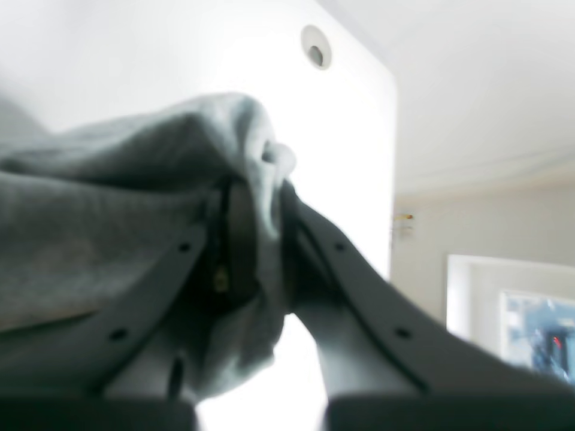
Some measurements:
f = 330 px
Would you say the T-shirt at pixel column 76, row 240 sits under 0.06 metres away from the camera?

No.

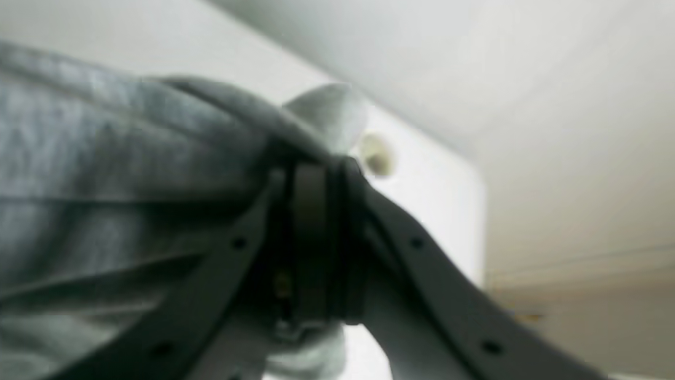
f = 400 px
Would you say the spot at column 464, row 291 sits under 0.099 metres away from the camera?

Yes.

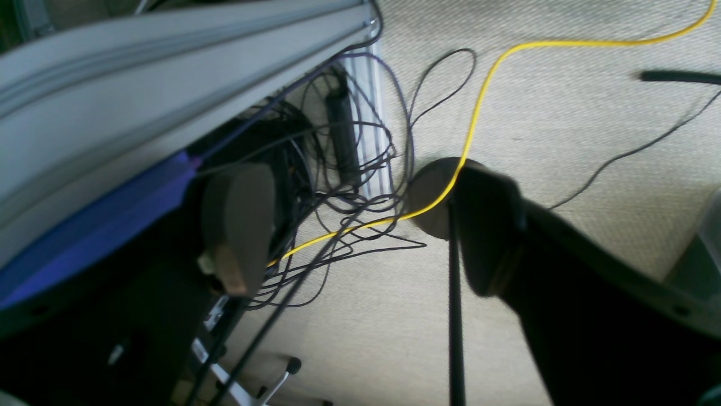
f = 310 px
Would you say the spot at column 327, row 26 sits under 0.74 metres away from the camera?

Yes.

